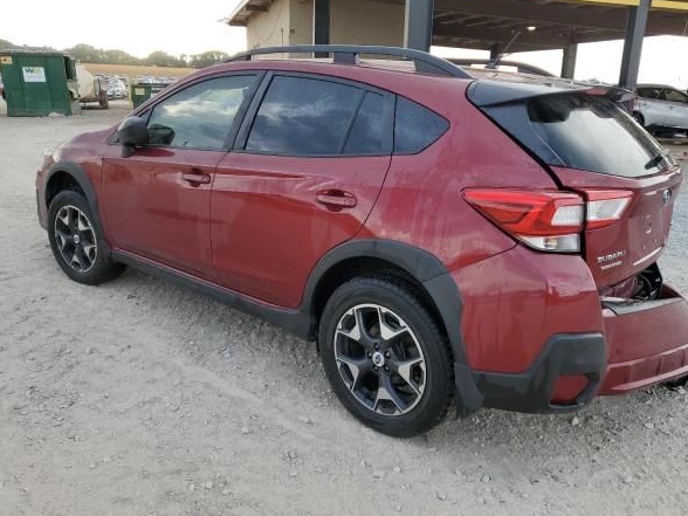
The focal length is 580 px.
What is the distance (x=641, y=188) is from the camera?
89.1 inches

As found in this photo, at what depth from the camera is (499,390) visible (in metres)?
2.22

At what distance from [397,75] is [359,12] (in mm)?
13531

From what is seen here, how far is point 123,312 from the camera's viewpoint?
12.6 ft

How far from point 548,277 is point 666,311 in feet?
3.02

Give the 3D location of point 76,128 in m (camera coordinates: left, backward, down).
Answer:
(7.82, -16.98, -3.80)

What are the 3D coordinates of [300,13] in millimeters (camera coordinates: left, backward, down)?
(1130, -14816, -6305)

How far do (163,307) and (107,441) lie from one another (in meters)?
1.49

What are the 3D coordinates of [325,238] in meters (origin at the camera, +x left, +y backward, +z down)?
(0.08, -2.59, -0.09)

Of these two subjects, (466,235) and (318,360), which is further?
(318,360)

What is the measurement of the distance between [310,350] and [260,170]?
115cm

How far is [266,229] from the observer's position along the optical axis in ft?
9.36

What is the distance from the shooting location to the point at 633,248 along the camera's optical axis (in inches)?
91.7

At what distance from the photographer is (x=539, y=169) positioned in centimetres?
213

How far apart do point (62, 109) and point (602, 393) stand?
22.4 meters

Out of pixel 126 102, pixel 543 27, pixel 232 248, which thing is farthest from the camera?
pixel 126 102

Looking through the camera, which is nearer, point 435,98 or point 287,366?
point 435,98

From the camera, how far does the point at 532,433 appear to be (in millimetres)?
2686

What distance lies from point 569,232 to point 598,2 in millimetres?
9525

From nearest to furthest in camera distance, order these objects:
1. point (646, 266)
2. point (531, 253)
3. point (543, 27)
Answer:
1. point (531, 253)
2. point (646, 266)
3. point (543, 27)

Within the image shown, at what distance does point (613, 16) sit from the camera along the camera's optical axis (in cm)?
1632

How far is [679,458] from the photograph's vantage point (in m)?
2.51

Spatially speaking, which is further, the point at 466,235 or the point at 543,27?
the point at 543,27
